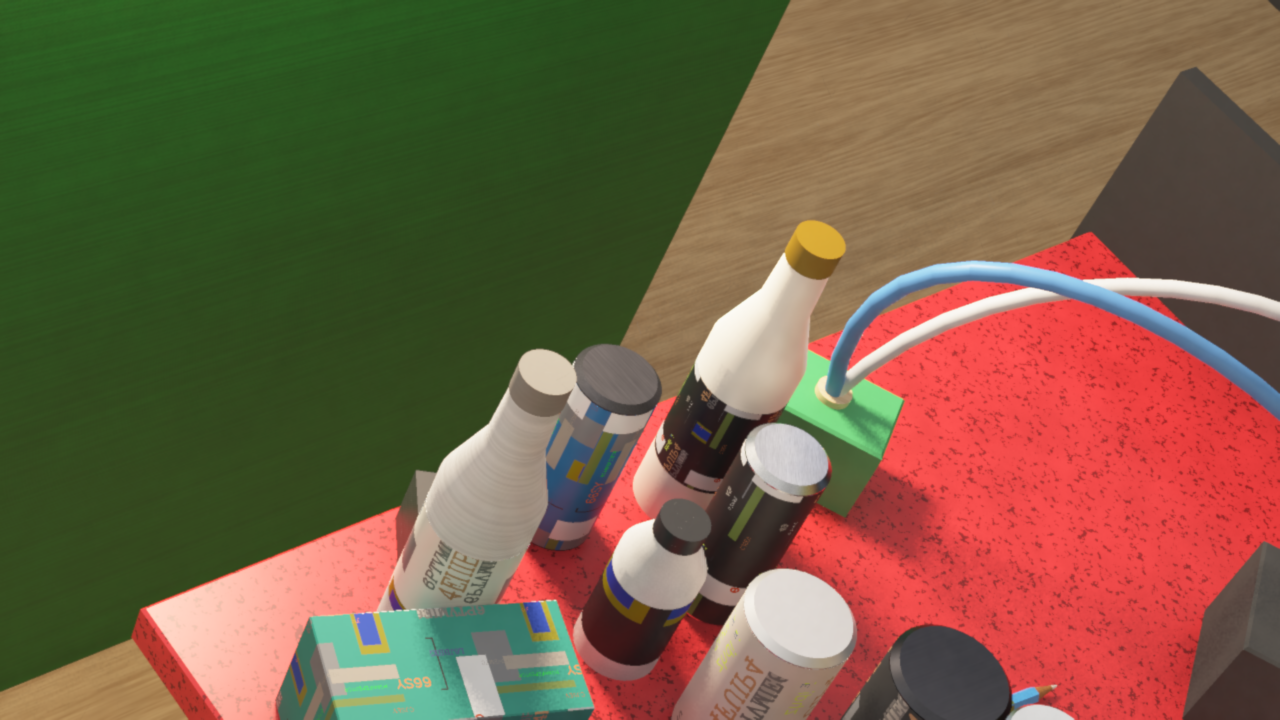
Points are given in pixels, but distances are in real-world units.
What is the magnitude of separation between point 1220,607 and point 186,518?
0.902 m

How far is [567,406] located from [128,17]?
0.397 metres

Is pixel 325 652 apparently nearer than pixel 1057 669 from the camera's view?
Yes

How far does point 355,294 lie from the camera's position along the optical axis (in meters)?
1.891

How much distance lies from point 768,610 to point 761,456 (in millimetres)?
100

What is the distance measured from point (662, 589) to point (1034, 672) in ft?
0.987

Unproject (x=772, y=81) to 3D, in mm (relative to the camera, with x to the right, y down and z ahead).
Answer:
(171, -360, 3002)

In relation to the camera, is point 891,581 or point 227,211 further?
point 227,211

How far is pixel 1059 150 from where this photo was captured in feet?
10.235

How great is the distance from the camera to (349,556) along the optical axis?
1.333 metres

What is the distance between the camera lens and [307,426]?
2005mm

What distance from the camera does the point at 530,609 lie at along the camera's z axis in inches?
49.19

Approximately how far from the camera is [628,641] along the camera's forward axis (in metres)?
1.314

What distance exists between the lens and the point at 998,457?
158.3cm

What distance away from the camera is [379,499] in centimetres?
220.2

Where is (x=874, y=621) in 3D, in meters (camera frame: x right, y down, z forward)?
(0.145, 0.162, 1.440)

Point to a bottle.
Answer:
(485, 498)

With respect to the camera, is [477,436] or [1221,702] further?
[1221,702]
